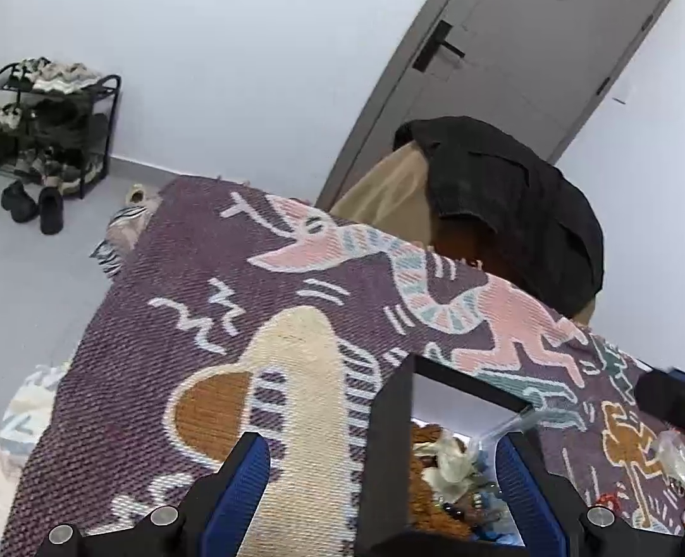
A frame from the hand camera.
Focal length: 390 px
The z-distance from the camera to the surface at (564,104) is 141.8 centimeters.
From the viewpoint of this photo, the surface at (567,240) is 64.4 centimeters away.
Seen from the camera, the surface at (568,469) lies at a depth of 29.1 centimeters.
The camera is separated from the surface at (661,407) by 10.4 centimeters.
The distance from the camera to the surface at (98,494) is 14.1 centimeters.
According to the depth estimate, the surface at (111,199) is 146.1 centimeters from the camera.
